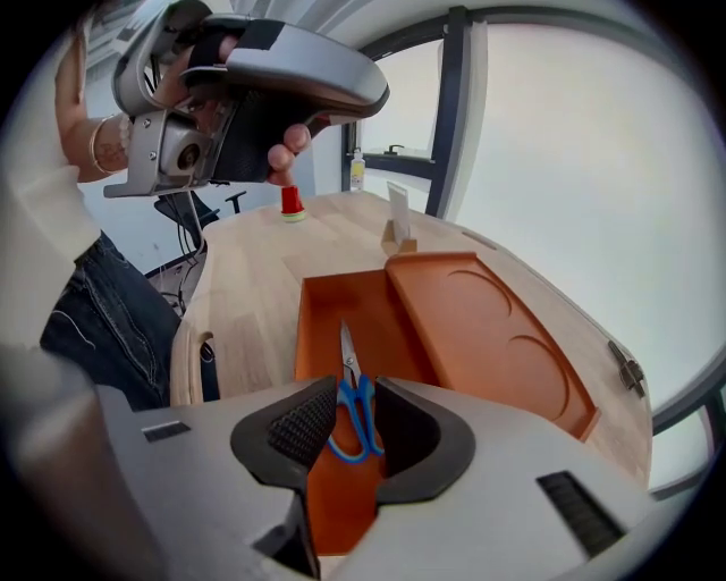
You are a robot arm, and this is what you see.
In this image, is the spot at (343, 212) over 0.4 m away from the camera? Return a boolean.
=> true
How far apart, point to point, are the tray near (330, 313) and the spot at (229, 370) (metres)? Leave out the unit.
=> 0.140
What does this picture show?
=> It is a wide-angle view from a gripper working at a wooden table, while a person at the left holds a second handheld device.
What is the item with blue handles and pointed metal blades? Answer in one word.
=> Scissors
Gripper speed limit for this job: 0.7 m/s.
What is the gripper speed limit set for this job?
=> 0.7 m/s
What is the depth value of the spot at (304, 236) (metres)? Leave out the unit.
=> 0.392
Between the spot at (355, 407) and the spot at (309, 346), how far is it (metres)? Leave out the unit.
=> 0.076
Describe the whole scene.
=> A gripper with black textured jaws is held over an open orange-brown box on a light wooden table, with its lid resting beside it. A person in a light top and dark jeans stands at the left, holding another grey and black device. Large pale window panels line the right side, and a few small items sit at the far end of the table.
